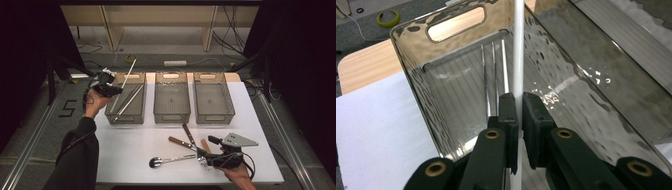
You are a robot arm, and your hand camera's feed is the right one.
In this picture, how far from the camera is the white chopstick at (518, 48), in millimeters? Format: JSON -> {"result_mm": 85}
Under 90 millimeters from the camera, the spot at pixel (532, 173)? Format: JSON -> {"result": false}
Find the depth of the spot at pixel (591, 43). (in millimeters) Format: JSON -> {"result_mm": 209}
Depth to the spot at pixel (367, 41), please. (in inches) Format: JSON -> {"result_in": 44.8}
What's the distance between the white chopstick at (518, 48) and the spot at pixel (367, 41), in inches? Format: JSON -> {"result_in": 56.6}
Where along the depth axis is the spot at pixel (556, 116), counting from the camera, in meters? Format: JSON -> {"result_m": 0.226}
